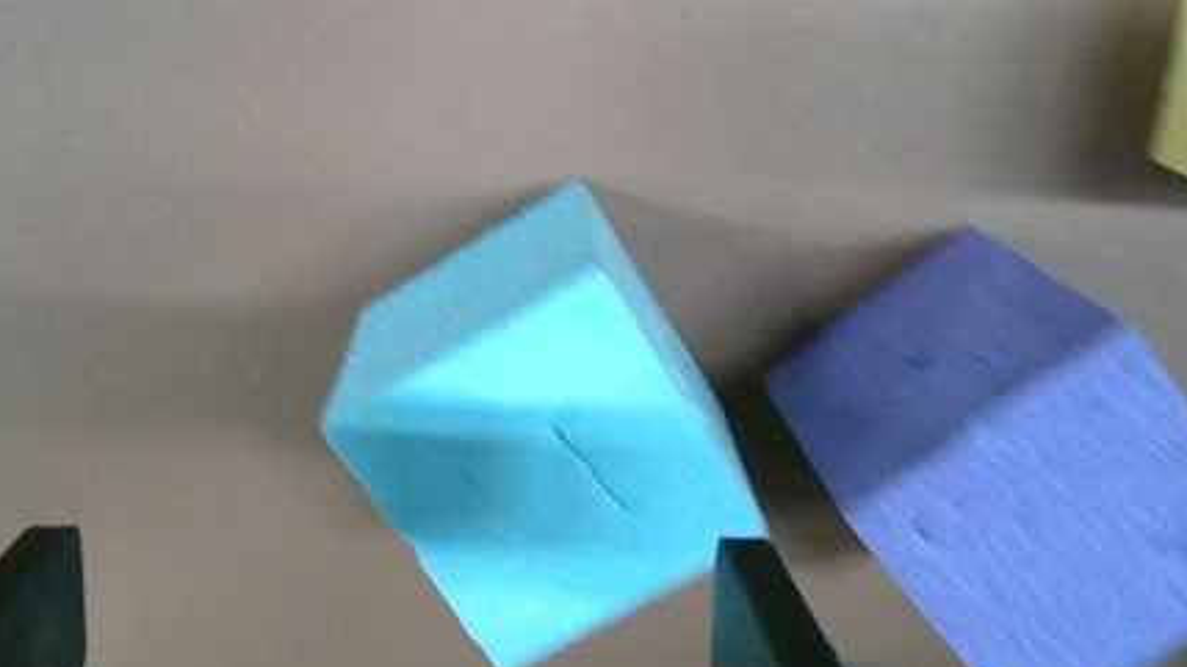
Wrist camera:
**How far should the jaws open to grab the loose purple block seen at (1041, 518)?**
0.058 m

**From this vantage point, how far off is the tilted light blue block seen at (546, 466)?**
0.184 m

